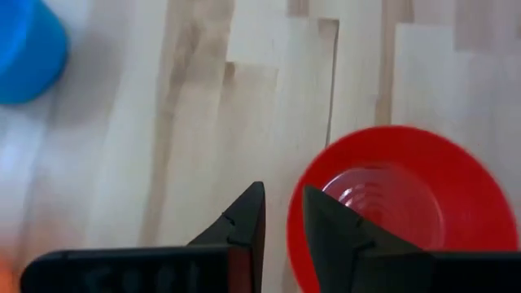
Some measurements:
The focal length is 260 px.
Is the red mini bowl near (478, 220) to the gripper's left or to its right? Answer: Right
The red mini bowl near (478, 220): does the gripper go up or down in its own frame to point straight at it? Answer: Down
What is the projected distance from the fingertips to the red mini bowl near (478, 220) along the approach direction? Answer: 36 mm
